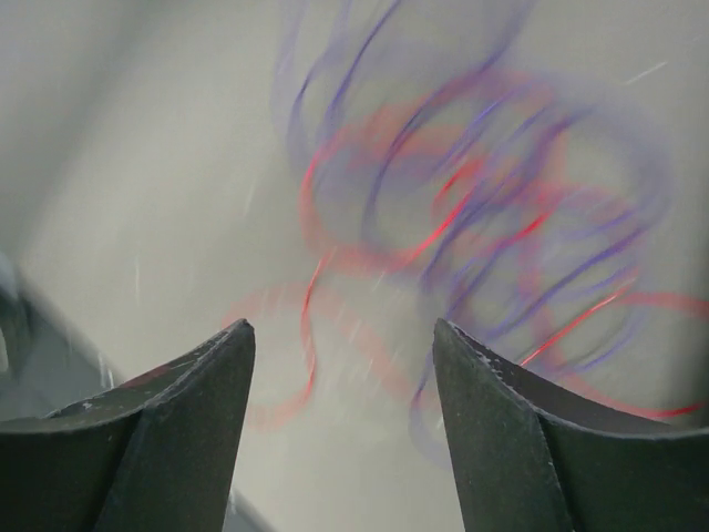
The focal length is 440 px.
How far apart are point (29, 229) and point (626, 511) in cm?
46.4

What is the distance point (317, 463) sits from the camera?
284 mm

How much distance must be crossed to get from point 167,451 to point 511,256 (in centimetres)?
22.7

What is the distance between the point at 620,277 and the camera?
0.243m

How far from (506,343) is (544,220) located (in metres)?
0.077

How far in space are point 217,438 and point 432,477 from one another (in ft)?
0.638

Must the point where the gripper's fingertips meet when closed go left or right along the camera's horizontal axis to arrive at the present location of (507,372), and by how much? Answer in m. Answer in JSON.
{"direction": "right", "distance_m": 0.038}

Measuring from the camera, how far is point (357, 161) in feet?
0.970

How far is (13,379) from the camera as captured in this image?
1.195 feet

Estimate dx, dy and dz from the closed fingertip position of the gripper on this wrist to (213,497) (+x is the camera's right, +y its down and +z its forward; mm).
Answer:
(-30, 35, -45)

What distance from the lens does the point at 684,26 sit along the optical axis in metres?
0.246

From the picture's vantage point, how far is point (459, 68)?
0.923ft

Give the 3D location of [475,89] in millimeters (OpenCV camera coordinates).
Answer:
(78, -116, 277)

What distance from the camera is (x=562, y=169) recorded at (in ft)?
0.844

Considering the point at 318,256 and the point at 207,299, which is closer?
the point at 318,256

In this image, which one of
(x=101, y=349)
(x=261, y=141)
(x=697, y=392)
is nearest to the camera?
(x=697, y=392)

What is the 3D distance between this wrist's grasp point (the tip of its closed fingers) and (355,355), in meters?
0.139

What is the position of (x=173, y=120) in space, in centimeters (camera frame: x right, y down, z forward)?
(-14.5, -12.0, 34.5)

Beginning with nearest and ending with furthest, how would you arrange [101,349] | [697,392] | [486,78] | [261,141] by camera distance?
1. [697,392]
2. [486,78]
3. [261,141]
4. [101,349]

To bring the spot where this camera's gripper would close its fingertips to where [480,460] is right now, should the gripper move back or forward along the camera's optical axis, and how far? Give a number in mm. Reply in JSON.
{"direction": "back", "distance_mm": 52}

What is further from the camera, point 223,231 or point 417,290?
point 223,231

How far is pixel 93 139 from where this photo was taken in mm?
368

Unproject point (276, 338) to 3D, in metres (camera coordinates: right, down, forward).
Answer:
(-0.054, 0.048, 0.301)

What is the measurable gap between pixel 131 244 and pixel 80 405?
0.299 meters

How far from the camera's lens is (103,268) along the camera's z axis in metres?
0.352

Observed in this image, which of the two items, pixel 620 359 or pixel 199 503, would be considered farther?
pixel 620 359

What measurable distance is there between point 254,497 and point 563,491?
28.2cm
